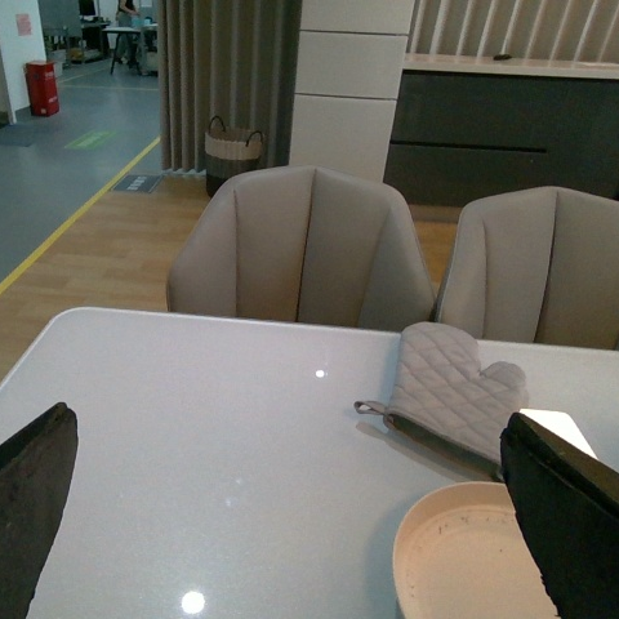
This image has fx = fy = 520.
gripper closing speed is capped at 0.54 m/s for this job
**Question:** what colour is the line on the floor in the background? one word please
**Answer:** yellow

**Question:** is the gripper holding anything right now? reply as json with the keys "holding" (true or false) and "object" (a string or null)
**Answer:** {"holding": false, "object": null}

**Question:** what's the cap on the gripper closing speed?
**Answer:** the gripper closing speed is capped at 0.54 m/s.

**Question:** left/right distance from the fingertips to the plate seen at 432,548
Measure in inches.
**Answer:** 6.4 inches right

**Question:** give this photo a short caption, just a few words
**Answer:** oven mitt and plate on a white table

